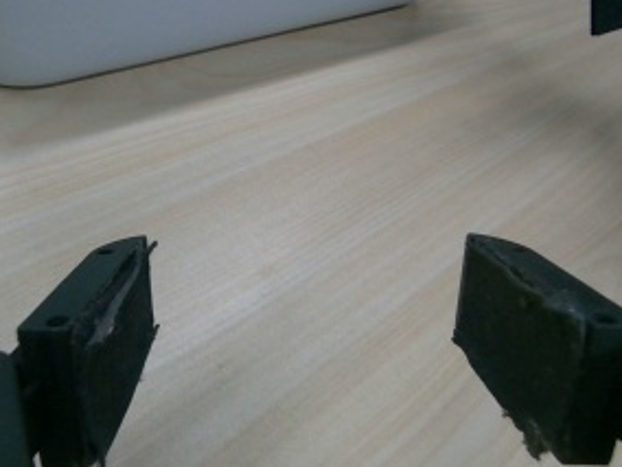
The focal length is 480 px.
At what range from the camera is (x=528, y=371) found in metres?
0.08

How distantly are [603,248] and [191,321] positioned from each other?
20.6 centimetres

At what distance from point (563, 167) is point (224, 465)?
0.24 meters

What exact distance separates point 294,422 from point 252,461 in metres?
0.02

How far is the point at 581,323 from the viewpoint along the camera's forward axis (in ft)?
0.23

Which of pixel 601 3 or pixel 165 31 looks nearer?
pixel 165 31

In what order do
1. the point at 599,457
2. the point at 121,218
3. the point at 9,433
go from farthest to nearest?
the point at 121,218, the point at 599,457, the point at 9,433

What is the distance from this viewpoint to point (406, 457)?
152 mm

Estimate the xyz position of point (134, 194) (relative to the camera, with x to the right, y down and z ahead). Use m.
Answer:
(-0.066, -0.015, 0.173)

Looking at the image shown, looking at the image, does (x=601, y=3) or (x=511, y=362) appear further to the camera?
(x=601, y=3)

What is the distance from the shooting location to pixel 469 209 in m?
0.23

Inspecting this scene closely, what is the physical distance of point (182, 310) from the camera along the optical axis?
0.15 metres

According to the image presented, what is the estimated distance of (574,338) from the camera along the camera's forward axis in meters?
0.07

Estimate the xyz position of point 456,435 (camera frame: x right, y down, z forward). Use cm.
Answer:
(4.8, 6.7, 16.2)

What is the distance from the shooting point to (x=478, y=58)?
32.3 centimetres

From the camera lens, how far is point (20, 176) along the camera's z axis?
0.531 feet

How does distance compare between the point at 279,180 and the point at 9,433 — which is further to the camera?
the point at 279,180

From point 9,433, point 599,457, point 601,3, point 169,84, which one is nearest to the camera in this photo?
point 9,433

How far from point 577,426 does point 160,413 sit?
105mm

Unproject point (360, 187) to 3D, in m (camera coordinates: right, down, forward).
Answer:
(0.021, -0.021, 0.215)

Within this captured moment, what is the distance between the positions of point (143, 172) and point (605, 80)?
0.35 meters

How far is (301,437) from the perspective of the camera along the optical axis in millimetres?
144

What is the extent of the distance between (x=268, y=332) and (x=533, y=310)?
98mm
